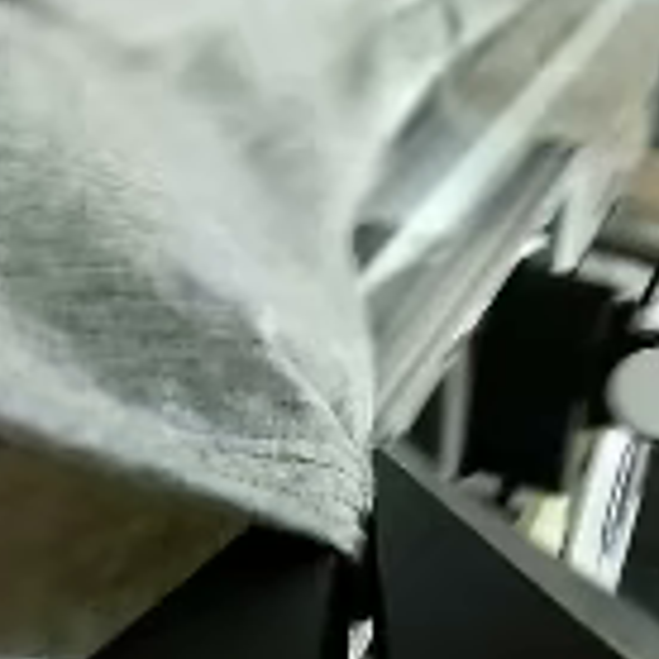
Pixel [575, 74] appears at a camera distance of 79.3 centimeters.
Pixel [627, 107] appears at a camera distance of 101.7 centimeters.
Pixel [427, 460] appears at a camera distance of 70.8 centimeters.
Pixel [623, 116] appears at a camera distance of 100.6 centimeters.
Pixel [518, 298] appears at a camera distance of 70.1 centimeters.
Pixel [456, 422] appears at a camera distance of 71.3 centimeters.
